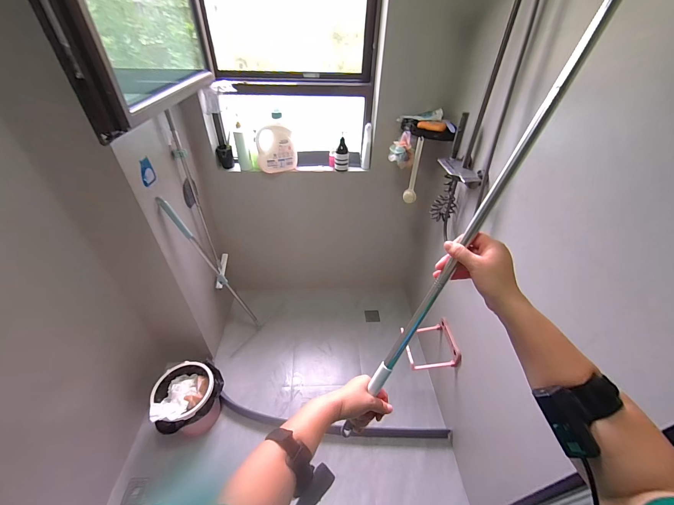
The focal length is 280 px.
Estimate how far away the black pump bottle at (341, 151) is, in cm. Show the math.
Edges: (341, 136), (341, 171)
Real span parallel to the image plane ≈ 18.6 cm
Span in the image = 171 − 136 = 35 px
Distance from the camera = focal length × real span ÷ span in the image = 280 × 18.6 ÷ 35 = 148.8 cm
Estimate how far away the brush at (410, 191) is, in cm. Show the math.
Edges: (417, 138), (408, 204)
Real span parallel to the image plane ≈ 33.3 cm
Span in the image = √((417 − 408)² + (204 − 138)²) = 67 px
Distance from the camera = focal length × real span ÷ span in the image = 280 × 33.3 ÷ 67 = 139.2 cm
